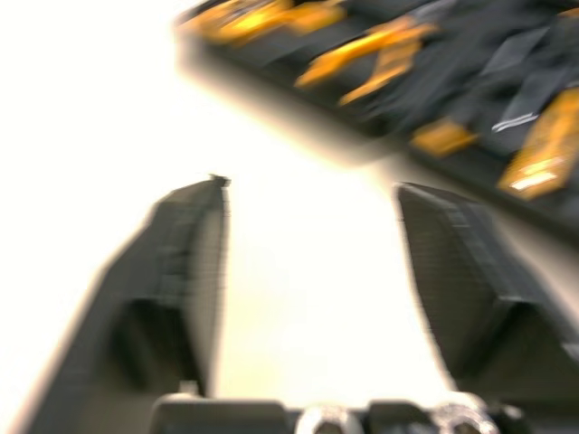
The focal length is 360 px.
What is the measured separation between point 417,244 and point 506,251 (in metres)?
0.02

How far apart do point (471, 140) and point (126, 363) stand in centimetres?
22.3

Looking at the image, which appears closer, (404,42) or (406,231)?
(406,231)

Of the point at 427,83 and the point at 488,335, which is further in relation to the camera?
the point at 427,83

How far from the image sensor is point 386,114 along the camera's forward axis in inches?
9.30

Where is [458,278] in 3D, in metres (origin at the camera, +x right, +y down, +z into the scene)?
(0.031, 0.012, 0.066)

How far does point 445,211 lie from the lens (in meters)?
0.07

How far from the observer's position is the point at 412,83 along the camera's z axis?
0.841 feet

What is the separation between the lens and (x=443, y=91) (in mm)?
248

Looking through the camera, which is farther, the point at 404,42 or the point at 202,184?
the point at 404,42

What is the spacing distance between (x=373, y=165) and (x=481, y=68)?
127 mm

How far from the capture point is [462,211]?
0.228 feet

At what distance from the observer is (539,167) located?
0.655ft

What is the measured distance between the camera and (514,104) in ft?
0.78

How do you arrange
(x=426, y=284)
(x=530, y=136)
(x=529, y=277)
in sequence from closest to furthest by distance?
(x=529, y=277) < (x=426, y=284) < (x=530, y=136)

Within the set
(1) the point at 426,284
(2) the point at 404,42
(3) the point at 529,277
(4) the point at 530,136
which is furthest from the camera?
(2) the point at 404,42

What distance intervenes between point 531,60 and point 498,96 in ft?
0.22

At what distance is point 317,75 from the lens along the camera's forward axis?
0.875ft

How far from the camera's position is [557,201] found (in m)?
0.19

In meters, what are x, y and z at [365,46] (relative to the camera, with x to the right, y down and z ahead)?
(0.059, -0.133, 0.278)

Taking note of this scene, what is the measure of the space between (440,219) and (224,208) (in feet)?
0.17

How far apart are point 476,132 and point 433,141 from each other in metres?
0.03

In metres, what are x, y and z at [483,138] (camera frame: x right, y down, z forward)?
(0.118, -0.047, 0.215)
